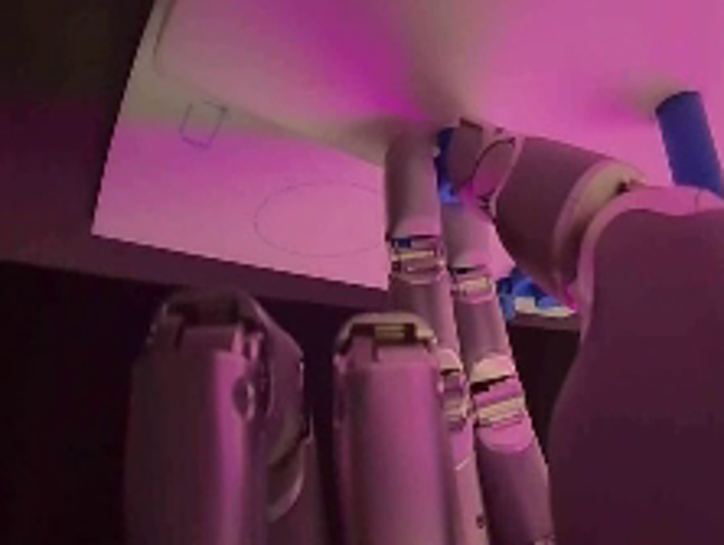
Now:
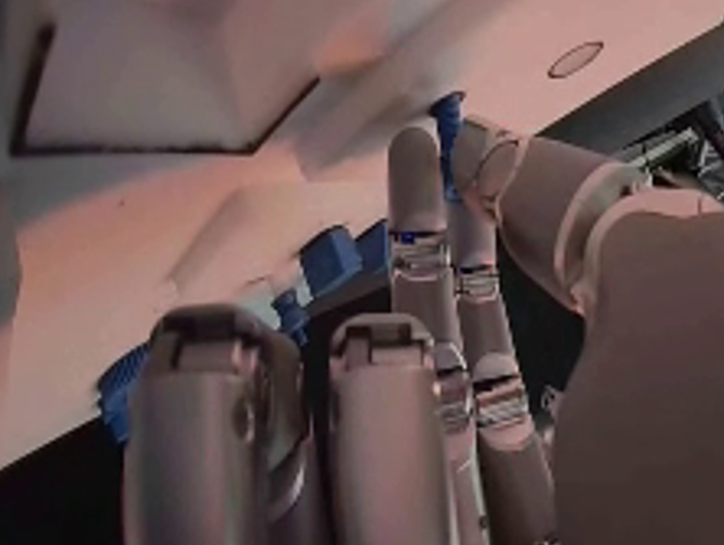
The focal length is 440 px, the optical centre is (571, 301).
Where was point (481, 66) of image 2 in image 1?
out of view
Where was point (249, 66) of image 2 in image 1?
out of view
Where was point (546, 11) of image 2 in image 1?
out of view
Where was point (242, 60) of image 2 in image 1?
out of view
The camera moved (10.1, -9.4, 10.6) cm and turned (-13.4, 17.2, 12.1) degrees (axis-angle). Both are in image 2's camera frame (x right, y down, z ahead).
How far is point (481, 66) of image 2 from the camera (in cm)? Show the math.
Match in image 1: out of view, so can't triangulate
Depth by eye ≈ 11.5 cm
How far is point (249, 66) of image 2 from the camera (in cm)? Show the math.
Match in image 1: out of view, so can't triangulate
Depth by eye ≈ 4.4 cm
